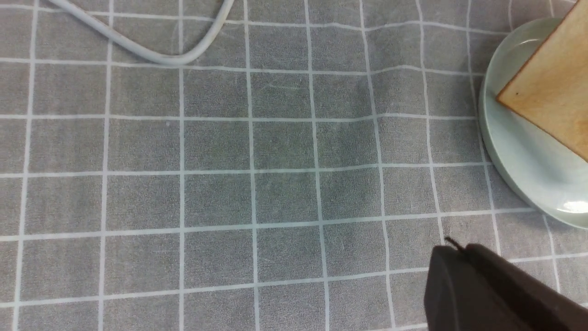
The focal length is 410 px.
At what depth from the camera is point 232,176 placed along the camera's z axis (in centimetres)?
28.8

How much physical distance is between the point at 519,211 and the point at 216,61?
0.271 m

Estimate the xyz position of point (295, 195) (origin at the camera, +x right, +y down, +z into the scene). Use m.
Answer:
(-0.001, 0.018, 0.297)

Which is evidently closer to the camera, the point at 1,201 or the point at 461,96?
the point at 1,201

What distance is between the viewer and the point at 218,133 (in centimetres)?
29.2

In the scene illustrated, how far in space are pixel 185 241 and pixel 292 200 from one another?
7.8cm

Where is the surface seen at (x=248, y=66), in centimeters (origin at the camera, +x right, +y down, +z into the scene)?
(-3.6, -7.8, 30.9)

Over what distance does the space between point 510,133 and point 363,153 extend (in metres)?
0.126

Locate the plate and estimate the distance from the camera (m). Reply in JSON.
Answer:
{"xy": [514, 174], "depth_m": 0.337}

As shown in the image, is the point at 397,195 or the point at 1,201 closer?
the point at 1,201

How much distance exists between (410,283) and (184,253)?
164 millimetres

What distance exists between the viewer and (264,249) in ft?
0.929

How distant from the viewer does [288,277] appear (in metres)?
0.283

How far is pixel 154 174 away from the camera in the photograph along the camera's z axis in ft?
0.902

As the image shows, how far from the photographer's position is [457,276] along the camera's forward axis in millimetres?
97

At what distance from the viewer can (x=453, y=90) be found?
352mm

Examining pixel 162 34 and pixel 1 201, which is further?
pixel 162 34

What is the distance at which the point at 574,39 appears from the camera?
291mm
